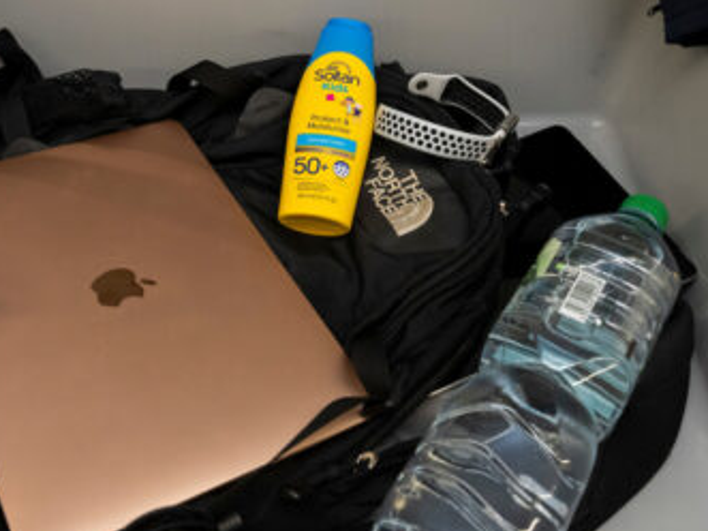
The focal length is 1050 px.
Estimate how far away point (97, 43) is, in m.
0.854
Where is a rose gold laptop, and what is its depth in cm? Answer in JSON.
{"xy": [120, 332], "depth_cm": 65.5}
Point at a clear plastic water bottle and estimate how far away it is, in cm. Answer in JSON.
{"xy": [527, 422], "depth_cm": 66.7}
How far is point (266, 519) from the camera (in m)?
0.601
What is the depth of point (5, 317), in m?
0.662
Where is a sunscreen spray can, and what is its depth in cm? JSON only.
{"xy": [330, 133], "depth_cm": 73.6}
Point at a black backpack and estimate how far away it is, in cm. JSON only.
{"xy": [349, 283], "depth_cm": 70.0}
